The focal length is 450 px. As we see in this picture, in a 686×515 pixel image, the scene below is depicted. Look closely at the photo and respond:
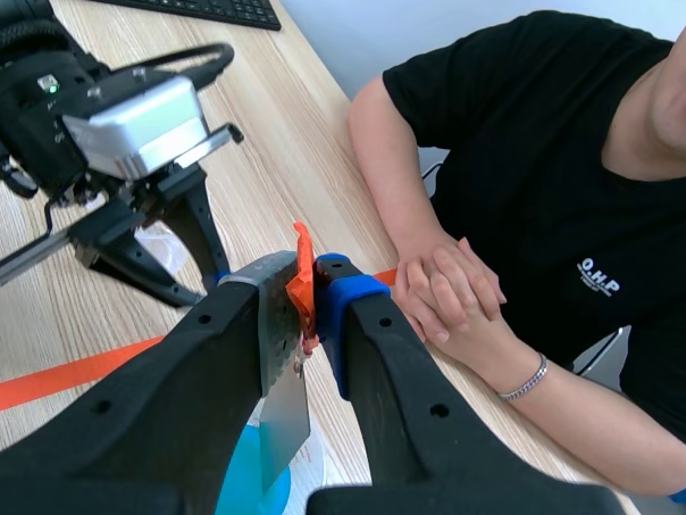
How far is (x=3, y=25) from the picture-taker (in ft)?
0.714

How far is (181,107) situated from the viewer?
7.23 inches

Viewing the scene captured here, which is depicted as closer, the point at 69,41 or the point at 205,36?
the point at 69,41

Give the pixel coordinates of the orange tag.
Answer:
(304,283)

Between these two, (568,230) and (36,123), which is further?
(568,230)

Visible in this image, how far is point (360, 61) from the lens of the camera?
0.915 metres

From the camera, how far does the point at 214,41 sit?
0.665 m

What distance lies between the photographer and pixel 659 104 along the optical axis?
407 millimetres

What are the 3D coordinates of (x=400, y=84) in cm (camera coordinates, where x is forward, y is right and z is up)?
(62.0, 8.0, 24.2)

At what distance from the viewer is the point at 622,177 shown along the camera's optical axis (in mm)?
494

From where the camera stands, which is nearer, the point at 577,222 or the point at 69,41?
the point at 69,41

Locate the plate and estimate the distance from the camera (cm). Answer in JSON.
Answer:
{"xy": [242, 488], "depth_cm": 32.5}

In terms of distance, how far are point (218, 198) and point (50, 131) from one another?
0.280 m

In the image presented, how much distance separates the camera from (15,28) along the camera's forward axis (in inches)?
8.39

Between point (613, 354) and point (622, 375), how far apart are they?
326 millimetres

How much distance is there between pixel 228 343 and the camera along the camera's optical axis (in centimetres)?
8.8

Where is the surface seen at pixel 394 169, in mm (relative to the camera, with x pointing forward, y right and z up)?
(586, 68, 115)

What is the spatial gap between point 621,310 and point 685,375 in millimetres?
95

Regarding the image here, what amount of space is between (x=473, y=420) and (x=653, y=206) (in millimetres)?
541
